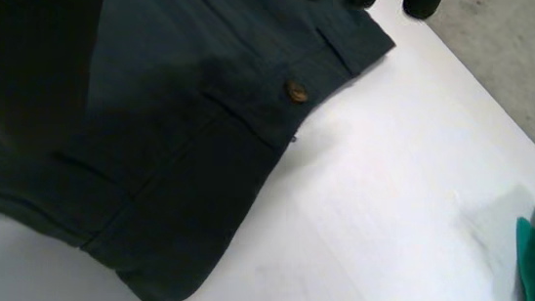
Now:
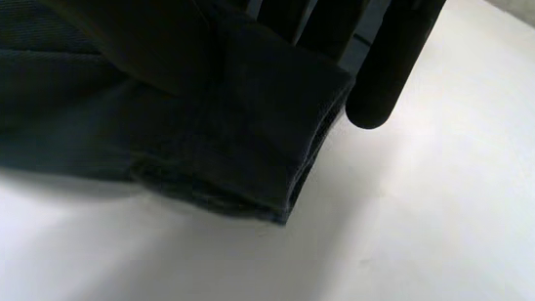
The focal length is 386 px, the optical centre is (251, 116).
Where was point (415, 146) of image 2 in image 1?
[341, 177]
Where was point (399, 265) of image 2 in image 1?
[289, 277]
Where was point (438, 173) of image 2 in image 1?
[352, 206]
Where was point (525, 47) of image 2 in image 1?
[474, 110]
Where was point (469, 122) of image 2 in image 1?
[396, 167]
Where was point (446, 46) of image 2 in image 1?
[403, 91]
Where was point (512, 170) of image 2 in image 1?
[418, 218]
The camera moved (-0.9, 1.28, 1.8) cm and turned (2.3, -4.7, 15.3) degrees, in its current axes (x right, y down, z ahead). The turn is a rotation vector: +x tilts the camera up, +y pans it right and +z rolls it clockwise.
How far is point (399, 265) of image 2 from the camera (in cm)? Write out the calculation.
In image 1: (289, 277)
Lens distortion: small
With the camera's turn undone = (289, 277) rotated by (-2.3, 4.7, -15.3) degrees = (367, 277)
Disparity in x = 367 - 399 = -32 px
Pixels from centre = 367 - 251 = 116 px
Depth = (focal length × move right - pixels from centre × move ahead) / disparity = (386 × (-0.9) - 116 × 1.8) / (-32) = (-347.4 - 208.8) / (-32) = -556.2 / (-32) = 17.4 cm
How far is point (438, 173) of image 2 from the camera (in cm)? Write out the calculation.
In image 1: (352, 206)
Lens distortion: small
With the camera's turn undone = (352, 206) rotated by (-2.3, 4.7, -15.3) degrees = (411, 190)
Disparity in x = 411 - 438 = -27 px
Pixels from centre = 411 - 251 = 160 px
Depth = (focal length × move right - pixels from centre × move ahead) / disparity = (386 × (-0.9) - 160 × 1.8) / (-27) = (-347.4 - 288) / (-27) = -635.4 / (-27) = 23.5 cm
